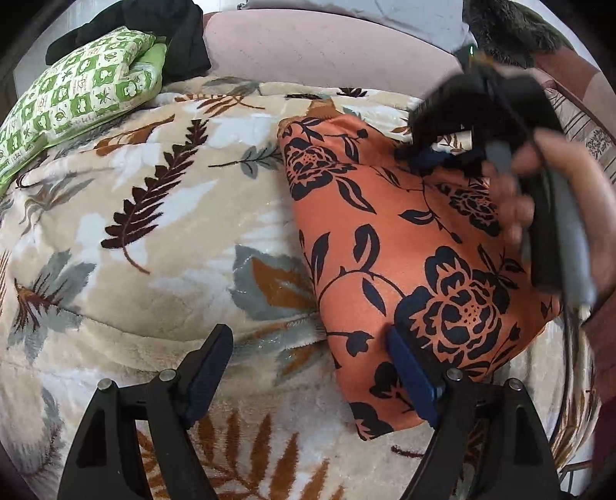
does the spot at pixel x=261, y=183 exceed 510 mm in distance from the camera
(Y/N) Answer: N.
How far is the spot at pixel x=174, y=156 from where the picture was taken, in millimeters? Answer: The camera is 217 mm from the spot at pixel x=174, y=156.
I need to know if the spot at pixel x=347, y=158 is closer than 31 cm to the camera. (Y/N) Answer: Y.
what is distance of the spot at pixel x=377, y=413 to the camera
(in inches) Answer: Approximately 4.0 in.
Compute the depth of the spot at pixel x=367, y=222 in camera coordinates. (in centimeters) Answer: Estimated at 13.7 cm.
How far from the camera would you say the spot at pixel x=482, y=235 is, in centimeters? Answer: It's roughly 13.9 cm from the lens.
